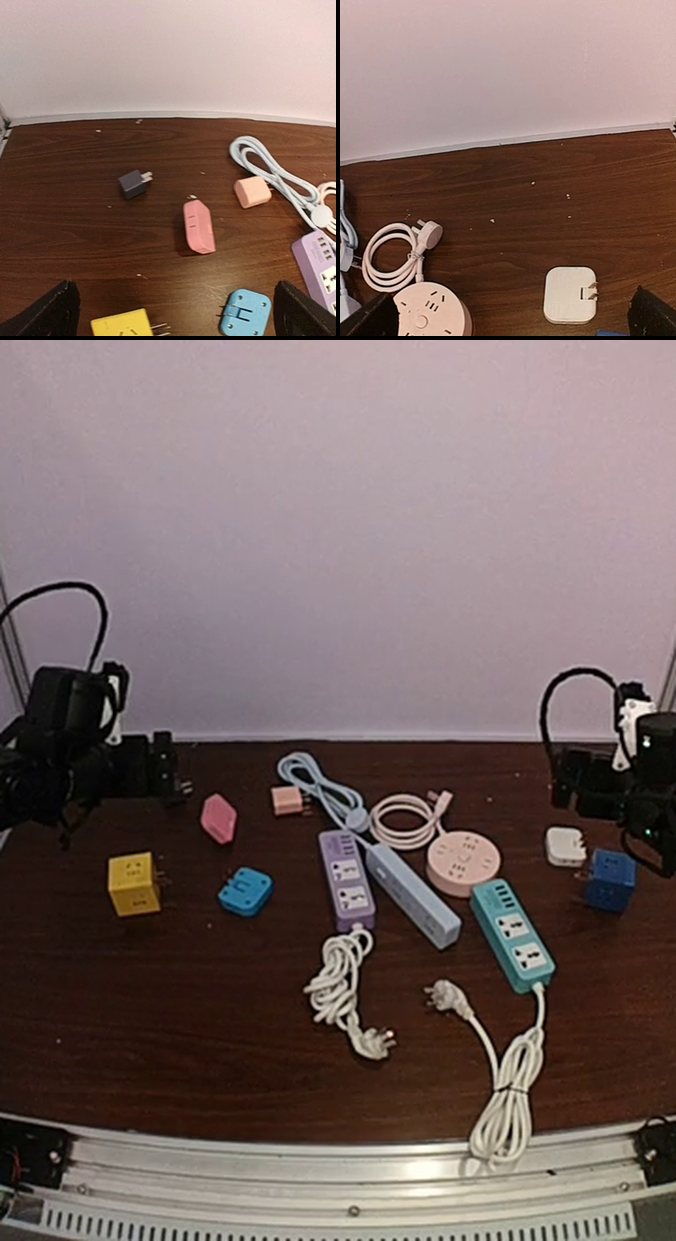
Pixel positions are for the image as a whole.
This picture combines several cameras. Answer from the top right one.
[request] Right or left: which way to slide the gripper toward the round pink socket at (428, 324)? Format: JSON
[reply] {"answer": "left"}
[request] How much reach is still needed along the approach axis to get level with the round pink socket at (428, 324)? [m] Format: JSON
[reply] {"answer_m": 0.101}
